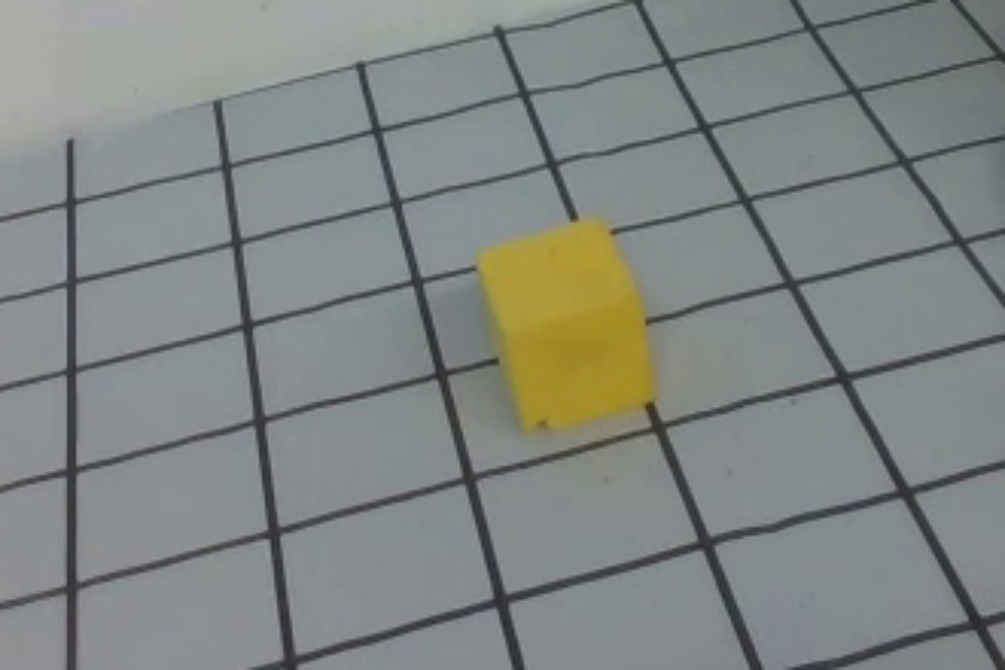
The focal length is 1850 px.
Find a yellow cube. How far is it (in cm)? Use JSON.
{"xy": [561, 296], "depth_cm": 45.6}
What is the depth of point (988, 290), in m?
0.49
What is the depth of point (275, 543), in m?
0.45
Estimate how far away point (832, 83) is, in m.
0.59
